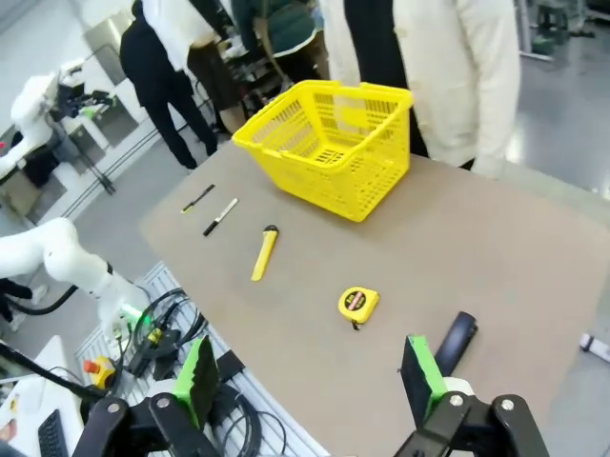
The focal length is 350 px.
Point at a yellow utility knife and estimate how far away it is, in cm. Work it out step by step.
Location: (263, 251)
Opposite edges: (254, 281), (273, 226)
Span in the image = sqrt((273 - 254)^2 + (281 - 226)^2) = 58 px
True span ≈ 14.3 cm
Distance from the camera = focal length * true span / span in the image = 350 * 14.3 / 58 = 86.3 cm
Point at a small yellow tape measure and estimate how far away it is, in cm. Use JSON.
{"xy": [357, 305], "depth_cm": 57.0}
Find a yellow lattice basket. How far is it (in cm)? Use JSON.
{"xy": [328, 146], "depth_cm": 90.9}
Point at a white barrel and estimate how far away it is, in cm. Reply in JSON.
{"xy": [220, 216], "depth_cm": 101.7}
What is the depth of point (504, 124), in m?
0.566
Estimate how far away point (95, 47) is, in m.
3.061
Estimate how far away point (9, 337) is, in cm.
283.7
